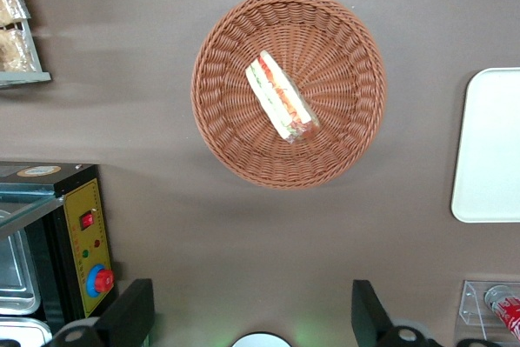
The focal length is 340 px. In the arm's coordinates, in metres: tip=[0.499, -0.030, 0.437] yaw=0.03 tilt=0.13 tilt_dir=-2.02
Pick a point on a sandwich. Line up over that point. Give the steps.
Sandwich: pixel (280, 97)
Spot straight below the gripper: (286, 137)
Error right in the image ≈ -0.006 m
Error up in the image ≈ 0.071 m
Image right, in the arm's axes = (cos(yaw), sin(yaw)) = (cos(0.03), sin(0.03)) = (1.000, 0.030)
Image up, in the arm's axes = (-sin(yaw), cos(yaw)) = (-0.030, 1.000)
Move = error right · image right + error up · image up = -0.006 · (1.000, 0.030) + 0.071 · (-0.030, 1.000) = (-0.008, 0.071) m
New position = tip + move = (0.499, -0.030) + (-0.008, 0.071) = (0.491, 0.041) m
Distance to move = √((-0.008)² + 0.071²) = 0.071 m
Lined up before moving (within 0.02 m)? 0.071 ≥ 0.02, so no
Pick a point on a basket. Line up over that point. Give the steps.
Basket: pixel (226, 138)
Spot straight below the gripper: (286, 137)
Error right in the image ≈ -0.100 m
Error up in the image ≈ 0.002 m
Image right, in the arm's axes = (cos(yaw), sin(yaw)) = (cos(0.03), sin(0.03)) = (1.000, 0.030)
Image up, in the arm's axes = (-sin(yaw), cos(yaw)) = (-0.030, 1.000)
Move = error right · image right + error up · image up = -0.100 · (1.000, 0.030) + 0.002 · (-0.030, 1.000) = (-0.100, -0.001) m
New position = tip + move = (0.499, -0.030) + (-0.100, -0.001) = (0.399, -0.031) m
Distance to move = √((-0.100)² + (-0.001)²) = 0.100 m
Lined up before moving (within 0.02 m)? 0.100 ≥ 0.02, so no
